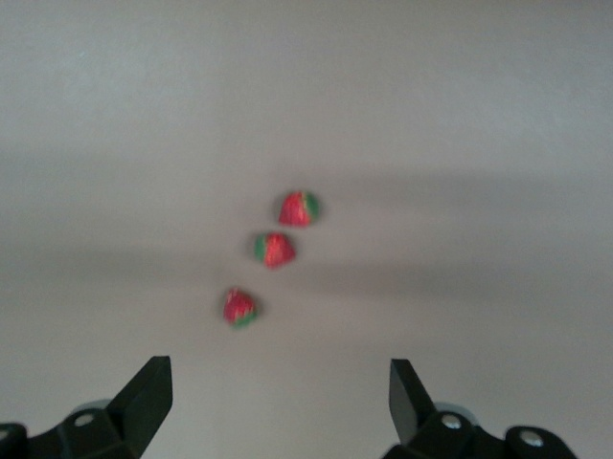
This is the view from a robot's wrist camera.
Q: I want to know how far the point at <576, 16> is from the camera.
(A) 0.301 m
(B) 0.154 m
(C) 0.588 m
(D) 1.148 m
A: (A) 0.301 m
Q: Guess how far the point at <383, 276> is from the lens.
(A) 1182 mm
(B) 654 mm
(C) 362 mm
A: (C) 362 mm
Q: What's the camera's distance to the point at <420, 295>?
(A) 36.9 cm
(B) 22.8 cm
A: (A) 36.9 cm
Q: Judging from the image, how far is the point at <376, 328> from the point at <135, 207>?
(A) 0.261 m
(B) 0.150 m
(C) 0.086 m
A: (A) 0.261 m
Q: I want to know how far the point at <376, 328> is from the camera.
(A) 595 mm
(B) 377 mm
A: (B) 377 mm
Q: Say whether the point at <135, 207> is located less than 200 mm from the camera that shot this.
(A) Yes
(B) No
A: (B) No
